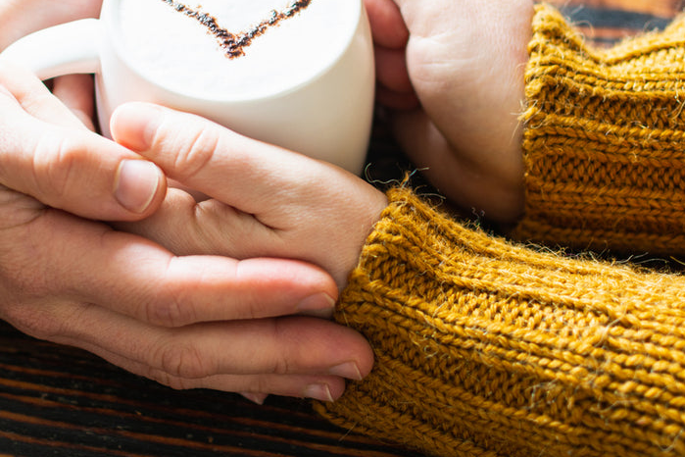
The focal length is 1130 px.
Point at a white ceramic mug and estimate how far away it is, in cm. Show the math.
Pixel: (230, 32)
Opposite edges: (8, 48), (369, 58)
Size in pixels = sqrt((369 - 8)^2 + (58 - 48)^2) = 361 px
Actual size: about 12.1 cm
Distance = focal length * actual size / size in pixels = 1130 * 12.1 / 361 = 37.9 cm
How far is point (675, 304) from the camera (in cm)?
37.4
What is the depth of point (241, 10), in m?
0.374
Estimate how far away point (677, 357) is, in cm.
35.7
